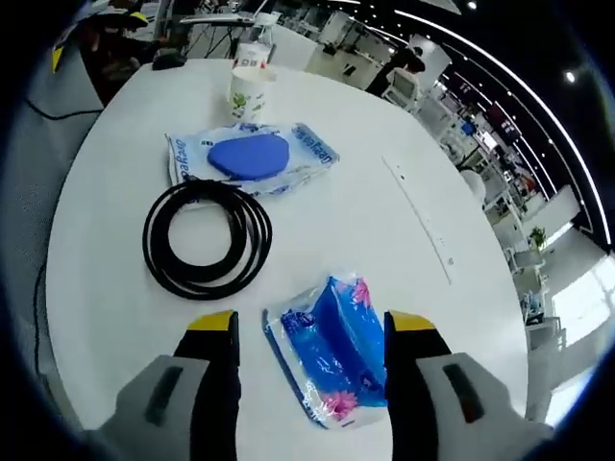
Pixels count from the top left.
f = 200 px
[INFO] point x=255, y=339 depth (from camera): 0.147 m.
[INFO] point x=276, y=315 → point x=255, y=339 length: 0.029 m.
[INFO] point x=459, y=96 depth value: 2.058 m.
